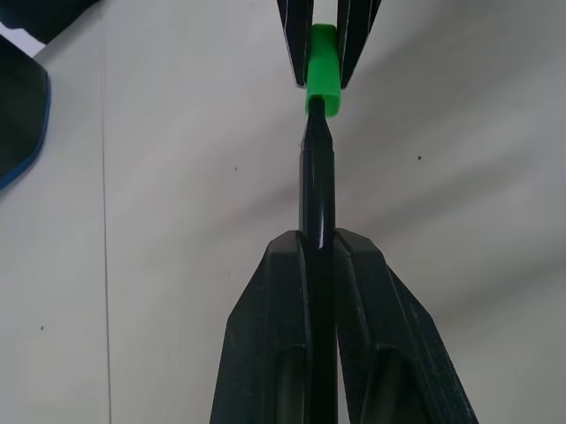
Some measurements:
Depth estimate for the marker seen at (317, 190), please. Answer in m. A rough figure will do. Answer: Approximately 0.10 m.
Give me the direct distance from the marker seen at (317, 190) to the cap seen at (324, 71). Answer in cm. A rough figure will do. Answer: About 4 cm apart.
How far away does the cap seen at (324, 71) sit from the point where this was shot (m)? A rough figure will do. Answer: About 0.11 m from the camera.
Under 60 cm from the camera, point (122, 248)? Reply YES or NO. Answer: YES.
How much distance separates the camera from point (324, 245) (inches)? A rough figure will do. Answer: That's 4 in.
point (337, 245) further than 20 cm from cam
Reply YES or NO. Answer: NO.
